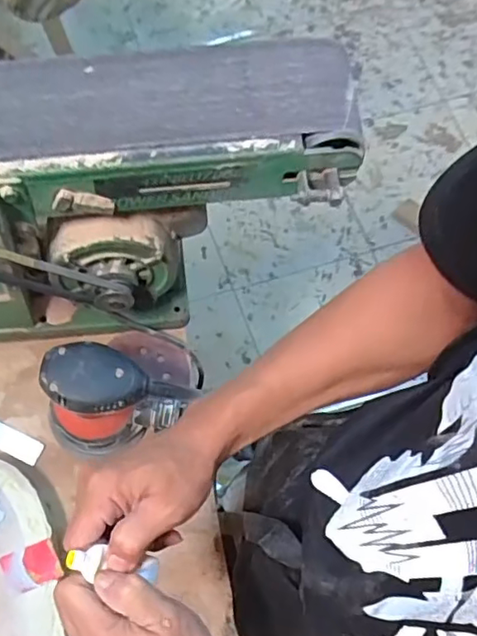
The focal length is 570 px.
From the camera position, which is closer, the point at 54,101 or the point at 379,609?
the point at 379,609

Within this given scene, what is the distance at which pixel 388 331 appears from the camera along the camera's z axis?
0.44 metres

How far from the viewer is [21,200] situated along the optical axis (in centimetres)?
50.7

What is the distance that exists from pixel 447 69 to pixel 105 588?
2.10 m

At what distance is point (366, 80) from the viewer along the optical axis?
6.595ft

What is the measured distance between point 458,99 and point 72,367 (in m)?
1.80

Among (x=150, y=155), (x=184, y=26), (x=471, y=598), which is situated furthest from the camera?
(x=184, y=26)

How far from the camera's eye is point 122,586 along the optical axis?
12.64 inches

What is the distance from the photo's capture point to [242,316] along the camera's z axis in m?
1.55

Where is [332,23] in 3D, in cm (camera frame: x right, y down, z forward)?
(26.8, -89.3, 208.9)

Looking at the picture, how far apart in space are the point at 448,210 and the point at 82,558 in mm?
303

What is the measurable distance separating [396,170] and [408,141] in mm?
121

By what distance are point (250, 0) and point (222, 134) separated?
5.681ft

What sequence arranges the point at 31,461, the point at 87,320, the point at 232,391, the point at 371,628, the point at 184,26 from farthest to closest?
the point at 184,26, the point at 87,320, the point at 31,461, the point at 232,391, the point at 371,628

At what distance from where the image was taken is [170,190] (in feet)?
1.78

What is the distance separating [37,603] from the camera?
1.737 ft

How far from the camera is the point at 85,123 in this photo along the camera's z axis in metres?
0.51

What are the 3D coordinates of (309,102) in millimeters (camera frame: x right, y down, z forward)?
(55, -179, 556)

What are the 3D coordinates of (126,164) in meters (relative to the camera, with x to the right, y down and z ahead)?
(-0.099, -0.126, 0.508)

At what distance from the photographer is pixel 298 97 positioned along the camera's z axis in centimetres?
55.6

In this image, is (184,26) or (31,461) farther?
(184,26)

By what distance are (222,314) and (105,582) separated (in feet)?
4.00

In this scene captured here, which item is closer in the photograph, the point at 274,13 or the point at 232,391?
the point at 232,391
